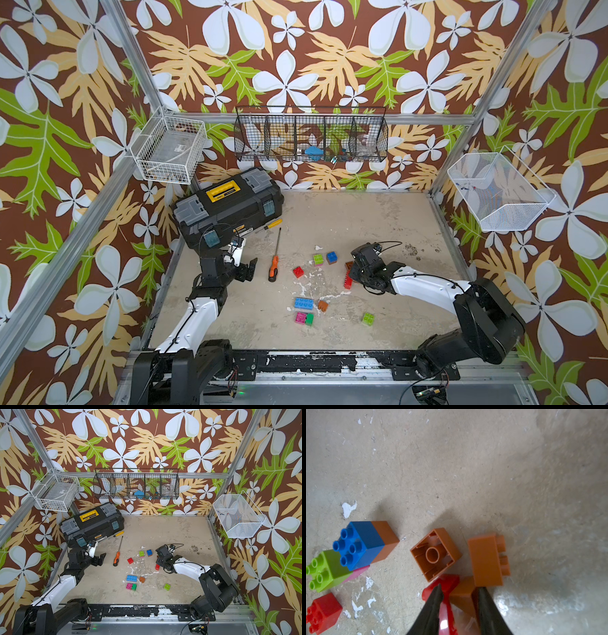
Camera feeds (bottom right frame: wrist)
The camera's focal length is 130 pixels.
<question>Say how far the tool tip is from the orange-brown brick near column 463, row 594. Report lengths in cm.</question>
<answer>0.4 centimetres</answer>
